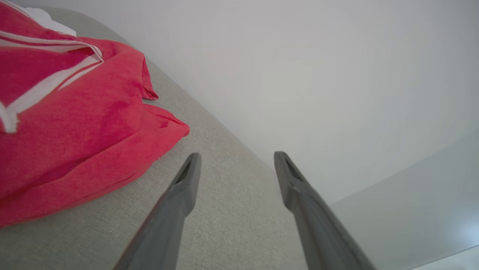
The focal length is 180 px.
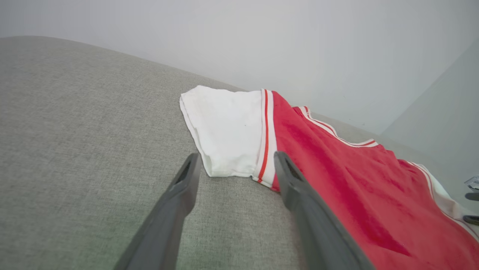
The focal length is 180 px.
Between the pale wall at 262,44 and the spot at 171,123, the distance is 333mm.
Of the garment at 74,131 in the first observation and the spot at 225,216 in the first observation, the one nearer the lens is the garment at 74,131 in the first observation.
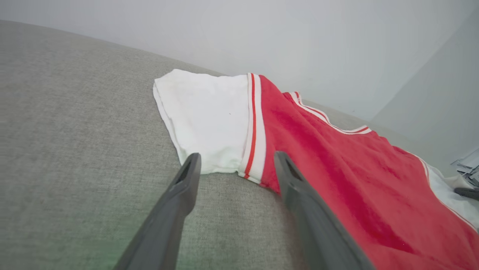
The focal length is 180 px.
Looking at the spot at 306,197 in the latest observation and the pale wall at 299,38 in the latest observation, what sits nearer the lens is the spot at 306,197 in the latest observation.
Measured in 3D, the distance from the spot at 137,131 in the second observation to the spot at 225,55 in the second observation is 328mm.
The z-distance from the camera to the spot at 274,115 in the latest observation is 220mm.
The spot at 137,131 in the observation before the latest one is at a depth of 180mm.
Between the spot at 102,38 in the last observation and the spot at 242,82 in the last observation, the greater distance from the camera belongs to the spot at 102,38 in the last observation.
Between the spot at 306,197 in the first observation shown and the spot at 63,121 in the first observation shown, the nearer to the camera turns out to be the spot at 306,197 in the first observation shown.
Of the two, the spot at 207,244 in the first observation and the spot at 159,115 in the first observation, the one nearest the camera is the spot at 207,244 in the first observation.
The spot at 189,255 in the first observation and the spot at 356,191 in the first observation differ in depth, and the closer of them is the spot at 189,255 in the first observation.
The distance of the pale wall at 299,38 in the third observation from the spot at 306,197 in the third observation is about 459mm.
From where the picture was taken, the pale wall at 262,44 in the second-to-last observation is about 439mm away.
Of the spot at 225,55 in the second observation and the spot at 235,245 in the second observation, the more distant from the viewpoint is the spot at 225,55 in the second observation.
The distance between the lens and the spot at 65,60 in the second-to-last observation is 242mm.
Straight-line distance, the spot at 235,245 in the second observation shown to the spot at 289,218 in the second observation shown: 55mm.
